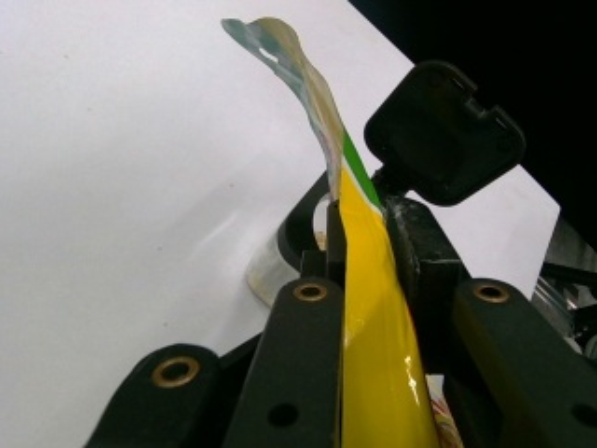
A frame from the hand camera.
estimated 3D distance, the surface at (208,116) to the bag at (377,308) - 27 cm
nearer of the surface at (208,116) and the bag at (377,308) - the bag at (377,308)
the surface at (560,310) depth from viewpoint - 133 cm
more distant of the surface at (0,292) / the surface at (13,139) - the surface at (13,139)
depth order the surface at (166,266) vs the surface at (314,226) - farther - the surface at (166,266)
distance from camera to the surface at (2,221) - 24 cm
